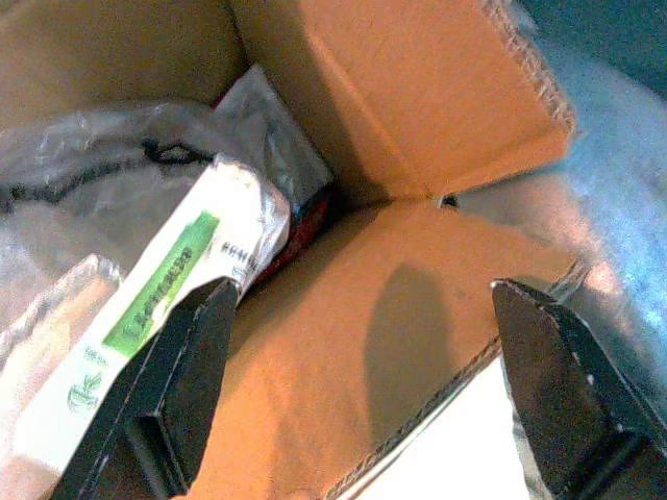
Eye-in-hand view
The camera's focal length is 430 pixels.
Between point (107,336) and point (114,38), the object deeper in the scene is point (114,38).
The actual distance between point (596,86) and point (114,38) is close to 9 inches.
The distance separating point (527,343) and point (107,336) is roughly 7 inches.
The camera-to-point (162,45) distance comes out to 10 inches.
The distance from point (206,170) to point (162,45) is 4 inches.
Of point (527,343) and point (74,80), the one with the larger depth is point (74,80).
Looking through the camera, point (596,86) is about 6 inches away.
